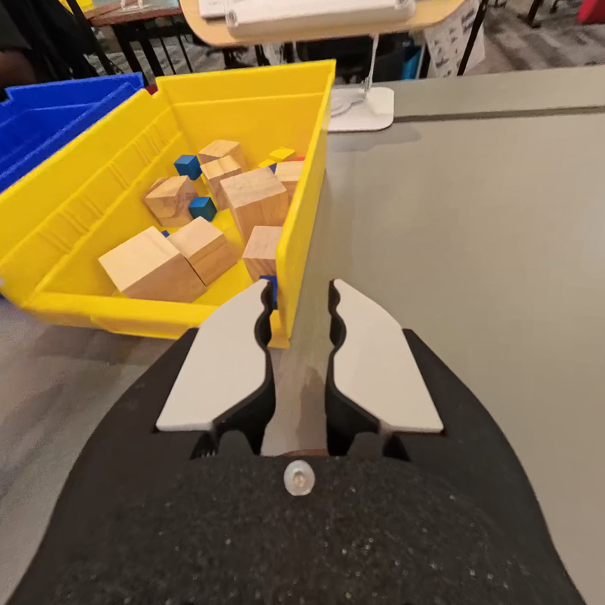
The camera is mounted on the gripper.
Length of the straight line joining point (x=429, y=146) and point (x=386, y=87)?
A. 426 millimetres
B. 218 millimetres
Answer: B.
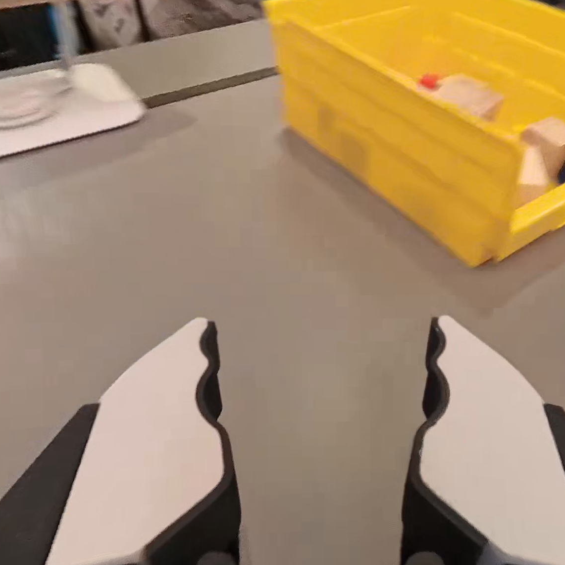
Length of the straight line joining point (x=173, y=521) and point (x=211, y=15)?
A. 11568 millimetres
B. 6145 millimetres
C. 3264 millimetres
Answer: C.
